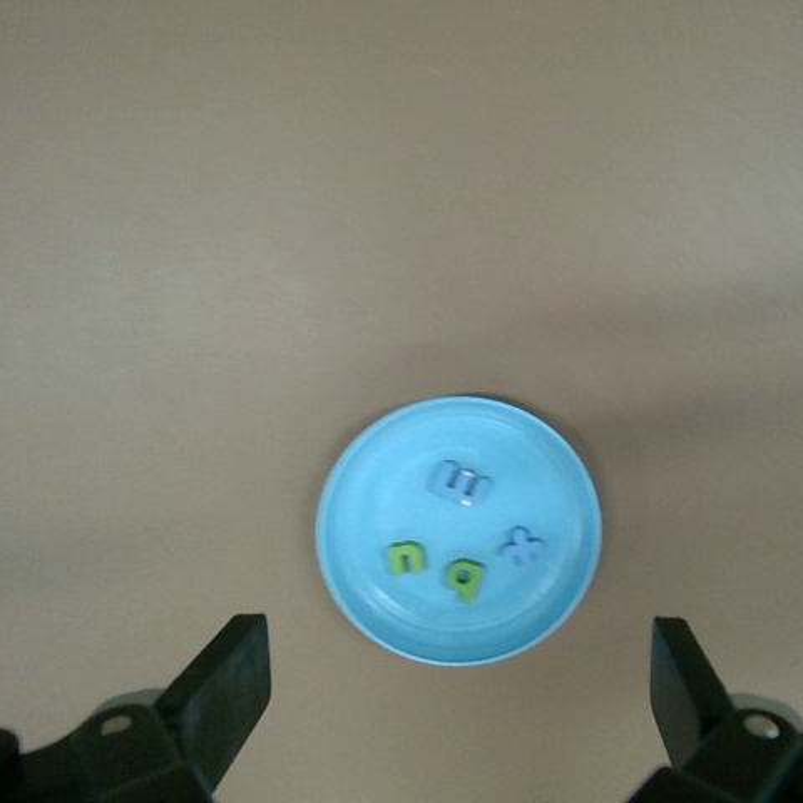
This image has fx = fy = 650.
Q: Left or right of the claw is the blue plate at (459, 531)?
A: left
Q: What's the z-distance of the blue plate from the camera, in cm?
A: 48
